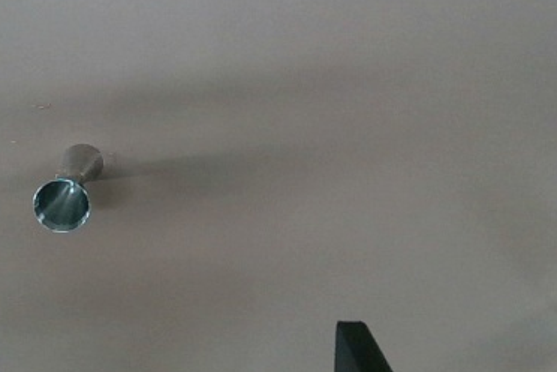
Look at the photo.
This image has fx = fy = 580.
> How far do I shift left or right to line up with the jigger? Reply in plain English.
For the jigger: 11.5 centimeters left.
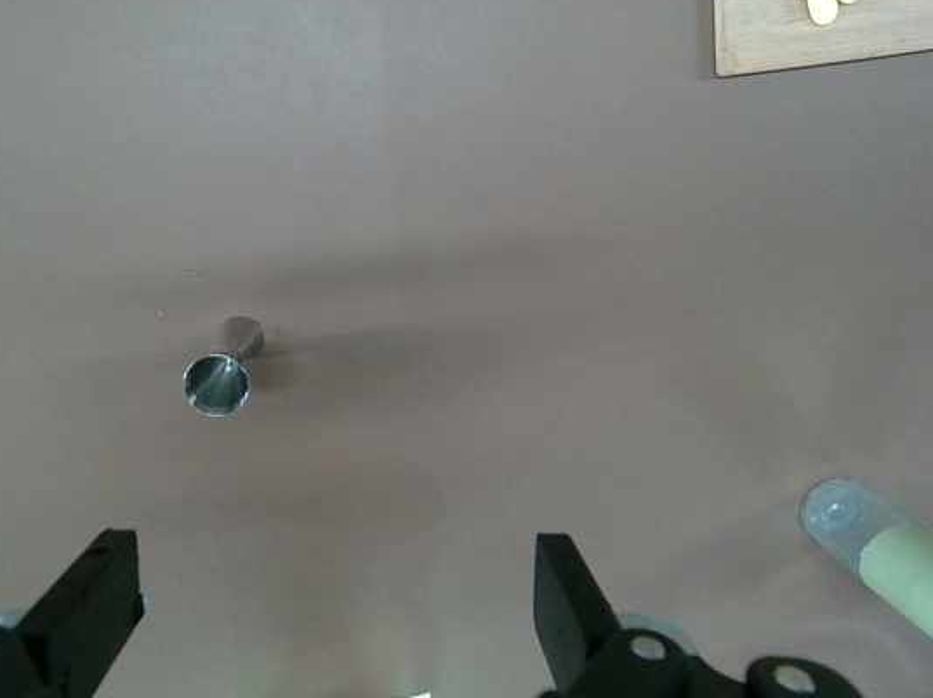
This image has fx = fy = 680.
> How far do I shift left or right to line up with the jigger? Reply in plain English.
For the jigger: 11.6 centimeters left.
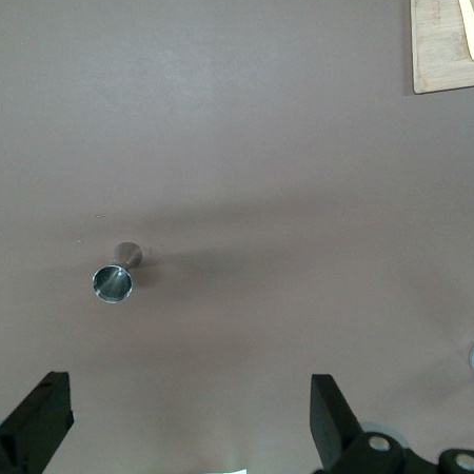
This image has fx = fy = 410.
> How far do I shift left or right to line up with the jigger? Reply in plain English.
For the jigger: 12.2 centimeters left.
